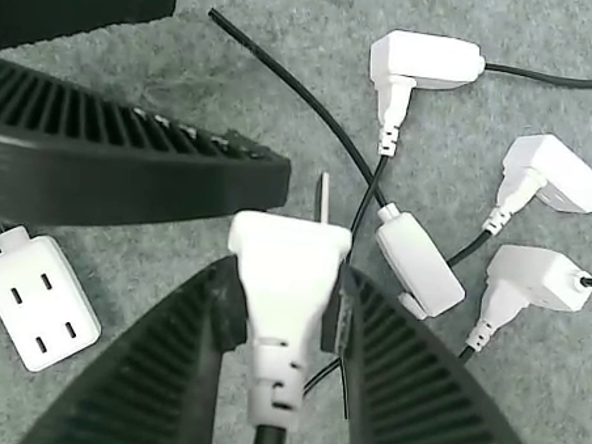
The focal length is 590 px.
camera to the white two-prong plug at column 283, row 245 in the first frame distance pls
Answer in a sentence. The camera sees the white two-prong plug at column 283, row 245 in the first frame at a depth of 130 millimeters.
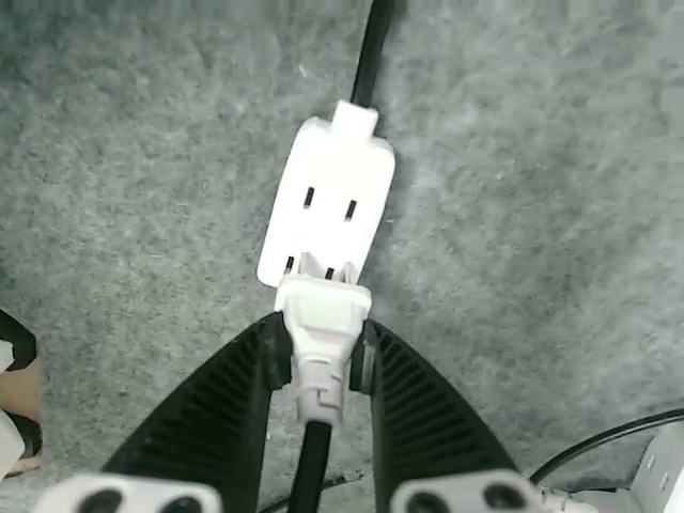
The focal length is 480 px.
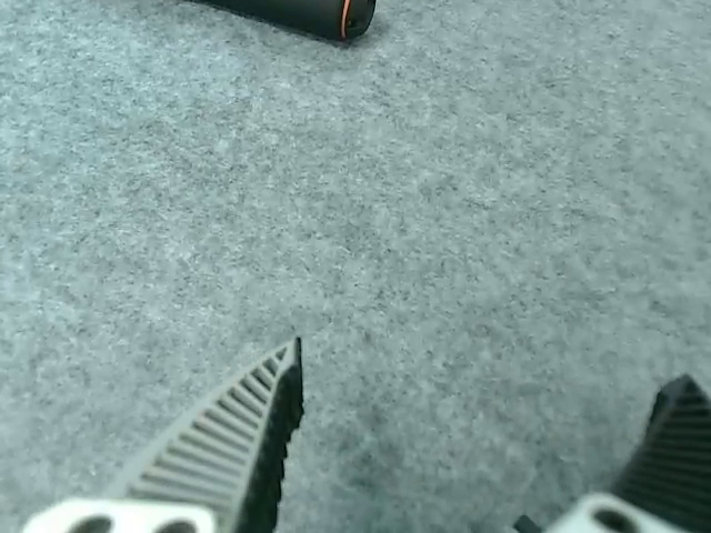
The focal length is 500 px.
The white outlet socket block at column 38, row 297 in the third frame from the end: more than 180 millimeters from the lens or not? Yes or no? Yes
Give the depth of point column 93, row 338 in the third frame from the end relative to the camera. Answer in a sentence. The estimated depth of point column 93, row 338 in the third frame from the end from the camera is 253 millimeters.
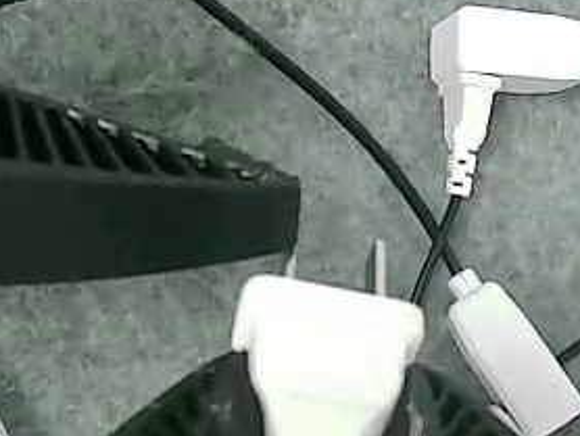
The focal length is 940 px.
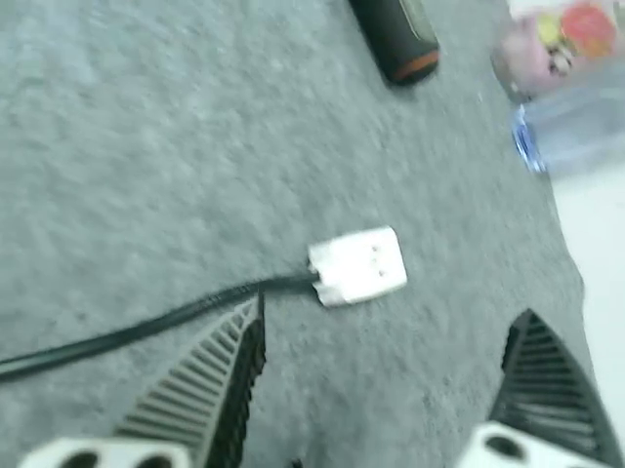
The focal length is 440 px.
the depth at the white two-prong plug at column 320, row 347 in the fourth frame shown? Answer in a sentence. Seen from the camera, the white two-prong plug at column 320, row 347 in the fourth frame shown lies at a depth of 128 millimeters.
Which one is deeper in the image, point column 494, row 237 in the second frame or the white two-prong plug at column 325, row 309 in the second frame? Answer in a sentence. When the white two-prong plug at column 325, row 309 in the second frame and point column 494, row 237 in the second frame are compared by camera distance, the farther is point column 494, row 237 in the second frame.
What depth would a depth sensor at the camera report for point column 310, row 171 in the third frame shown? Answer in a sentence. Point column 310, row 171 in the third frame shown appears at a camera distance of 225 millimeters.
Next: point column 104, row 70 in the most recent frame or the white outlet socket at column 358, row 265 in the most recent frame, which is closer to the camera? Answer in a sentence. Comparing point column 104, row 70 in the most recent frame and the white outlet socket at column 358, row 265 in the most recent frame, the smaller distance from the camera belongs to point column 104, row 70 in the most recent frame.
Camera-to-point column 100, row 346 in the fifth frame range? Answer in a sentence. The distance between the lens and point column 100, row 346 in the fifth frame is 141 millimeters.
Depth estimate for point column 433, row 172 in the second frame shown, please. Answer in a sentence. In camera coordinates, point column 433, row 172 in the second frame shown has a depth of 149 millimeters.
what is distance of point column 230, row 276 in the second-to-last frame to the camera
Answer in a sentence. The camera is separated from point column 230, row 276 in the second-to-last frame by 297 millimeters.
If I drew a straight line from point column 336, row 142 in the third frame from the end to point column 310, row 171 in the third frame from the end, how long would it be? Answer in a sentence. The distance of point column 336, row 142 in the third frame from the end from point column 310, row 171 in the third frame from the end is about 21 millimeters.
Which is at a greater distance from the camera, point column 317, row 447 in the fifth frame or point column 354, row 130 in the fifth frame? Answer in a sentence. Of point column 317, row 447 in the fifth frame and point column 354, row 130 in the fifth frame, the one with the larger depth is point column 354, row 130 in the fifth frame.
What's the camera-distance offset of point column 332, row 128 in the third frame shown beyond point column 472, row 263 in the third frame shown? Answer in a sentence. Along the optical axis, point column 332, row 128 in the third frame shown is offset behind point column 472, row 263 in the third frame shown by 34 millimeters.
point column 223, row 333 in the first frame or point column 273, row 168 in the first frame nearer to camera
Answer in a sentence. Between point column 223, row 333 in the first frame and point column 273, row 168 in the first frame, the one that comes first in depth is point column 223, row 333 in the first frame.
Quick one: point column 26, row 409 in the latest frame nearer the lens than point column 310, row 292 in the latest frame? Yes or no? Yes
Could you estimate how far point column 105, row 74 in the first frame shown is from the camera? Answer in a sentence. As far as I can tell, point column 105, row 74 in the first frame shown is 269 millimeters from the camera.
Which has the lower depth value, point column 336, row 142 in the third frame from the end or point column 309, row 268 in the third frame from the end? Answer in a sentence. Comparing point column 336, row 142 in the third frame from the end with point column 309, row 268 in the third frame from the end, the nearer to the camera is point column 309, row 268 in the third frame from the end.
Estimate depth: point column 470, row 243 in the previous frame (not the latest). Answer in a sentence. The depth of point column 470, row 243 in the previous frame (not the latest) is 316 millimeters.
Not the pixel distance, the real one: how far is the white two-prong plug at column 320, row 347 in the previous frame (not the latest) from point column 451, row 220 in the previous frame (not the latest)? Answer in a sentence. Measured in 3D, the distance from the white two-prong plug at column 320, row 347 in the previous frame (not the latest) to point column 451, row 220 in the previous frame (not the latest) is 182 millimeters.
